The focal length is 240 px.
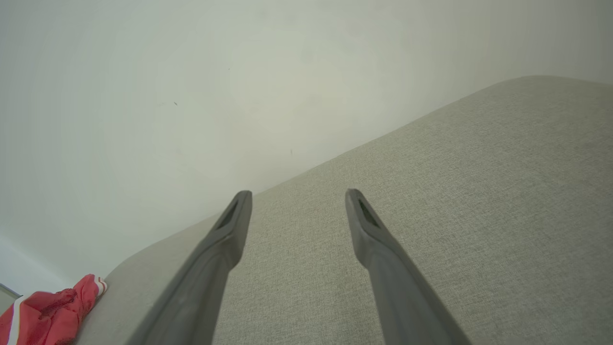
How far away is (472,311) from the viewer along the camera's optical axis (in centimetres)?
16.0

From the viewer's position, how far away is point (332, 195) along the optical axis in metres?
0.340

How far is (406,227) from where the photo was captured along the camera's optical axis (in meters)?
0.236

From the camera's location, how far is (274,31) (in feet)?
1.586

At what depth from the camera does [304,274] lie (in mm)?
252

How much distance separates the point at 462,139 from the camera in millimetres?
303

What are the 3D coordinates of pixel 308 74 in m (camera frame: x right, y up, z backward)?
(0.003, 0.255, -0.521)

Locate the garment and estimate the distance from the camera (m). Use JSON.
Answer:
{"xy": [48, 314], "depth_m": 0.397}

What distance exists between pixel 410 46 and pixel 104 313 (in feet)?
2.569

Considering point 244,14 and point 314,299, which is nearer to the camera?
point 314,299

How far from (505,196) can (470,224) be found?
0.043 m

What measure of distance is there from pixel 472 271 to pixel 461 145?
0.178 m

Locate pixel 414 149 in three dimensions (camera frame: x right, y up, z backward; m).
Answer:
(0.153, 0.058, -0.337)

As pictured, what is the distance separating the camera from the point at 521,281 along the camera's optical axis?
0.521ft

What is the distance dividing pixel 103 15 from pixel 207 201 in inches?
18.95

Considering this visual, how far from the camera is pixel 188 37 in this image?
494mm

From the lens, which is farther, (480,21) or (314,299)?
(480,21)

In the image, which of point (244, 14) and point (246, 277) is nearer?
point (246, 277)
